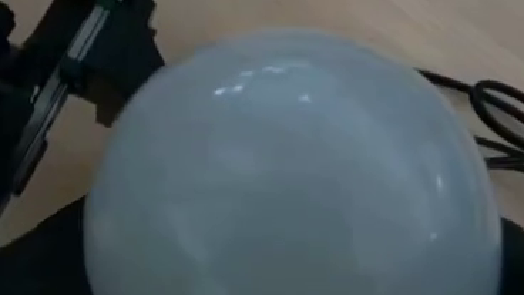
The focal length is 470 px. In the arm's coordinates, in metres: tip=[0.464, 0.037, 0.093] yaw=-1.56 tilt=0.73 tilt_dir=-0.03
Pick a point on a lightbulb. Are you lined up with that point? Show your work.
Lightbulb: at (291, 201)
Spot straight below the gripper: (263, 181)
Gap right in the image ≈ -0.002 m
Gap up in the image ≈ -0.012 m
Image right, in the arm's axes = (cos(yaw), sin(yaw)) = (cos(-1.56), sin(-1.56)) = (0.011, -1.000)
Image up, in the arm's axes = (-sin(yaw), cos(yaw)) = (1.000, 0.011)
Move = gap right × image right + gap up × image up = -0.002 × (0.011, -1.000) + (-0.012) × (1.000, 0.011) = (-0.012, 0.002) m
New position = tip + move = (0.464, 0.037) + (-0.012, 0.002) = (0.452, 0.039) m
Distance to move = √((-0.012)² + 0.002²) = 0.012 m
Lined up (within 0.02 m)? 0.012 < 0.02, so yes
